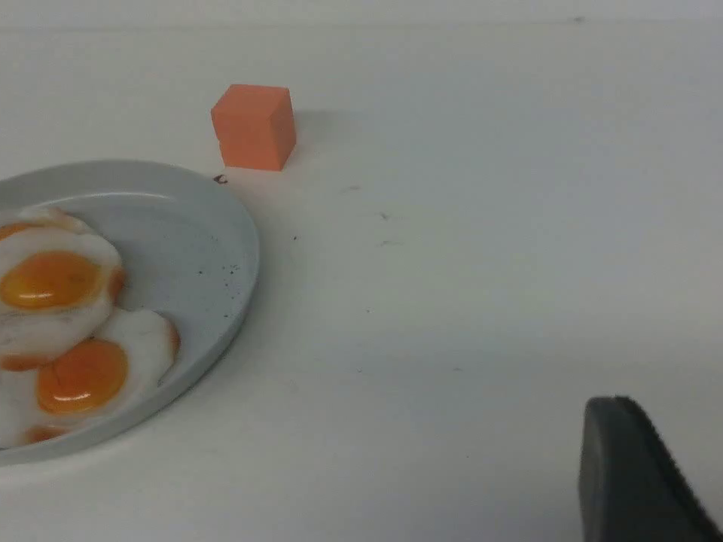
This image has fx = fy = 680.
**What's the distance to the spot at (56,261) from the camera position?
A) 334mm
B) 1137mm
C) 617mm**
A)

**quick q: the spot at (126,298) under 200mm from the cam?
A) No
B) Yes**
A)

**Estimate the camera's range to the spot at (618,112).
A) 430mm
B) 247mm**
A)

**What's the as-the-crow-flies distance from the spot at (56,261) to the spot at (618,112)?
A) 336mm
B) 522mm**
A)

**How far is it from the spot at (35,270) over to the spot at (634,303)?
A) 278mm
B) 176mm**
A)

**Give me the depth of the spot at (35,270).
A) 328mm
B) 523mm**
A)

